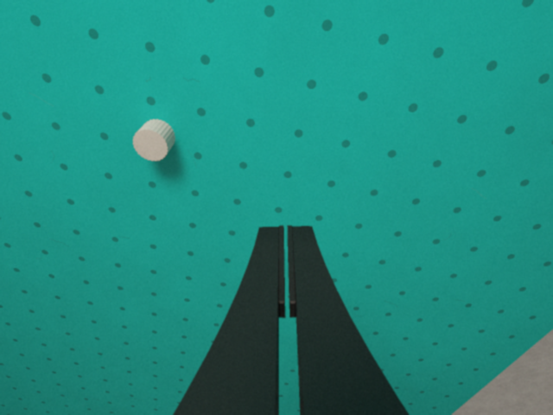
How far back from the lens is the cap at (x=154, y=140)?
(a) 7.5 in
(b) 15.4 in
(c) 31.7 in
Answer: a
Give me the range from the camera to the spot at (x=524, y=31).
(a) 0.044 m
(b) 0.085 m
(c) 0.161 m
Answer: c
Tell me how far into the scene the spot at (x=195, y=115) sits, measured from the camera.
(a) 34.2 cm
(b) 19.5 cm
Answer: b
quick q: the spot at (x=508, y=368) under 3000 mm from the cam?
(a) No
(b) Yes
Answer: b
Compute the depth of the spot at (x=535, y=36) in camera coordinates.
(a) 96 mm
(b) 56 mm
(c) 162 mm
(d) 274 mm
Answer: c
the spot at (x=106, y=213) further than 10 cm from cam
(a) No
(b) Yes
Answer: b
